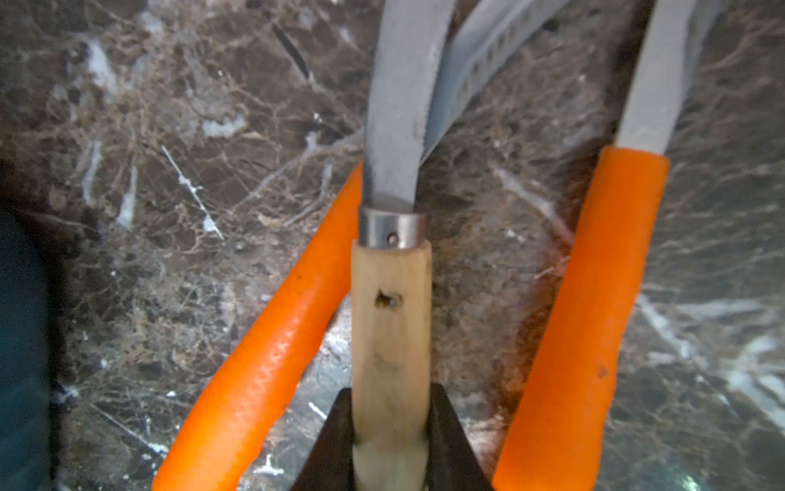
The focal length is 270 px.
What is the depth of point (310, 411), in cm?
11.1
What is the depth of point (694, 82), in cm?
6.8
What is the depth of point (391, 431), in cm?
7.0
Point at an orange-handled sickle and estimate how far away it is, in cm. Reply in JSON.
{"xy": [246, 396], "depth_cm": 9.1}
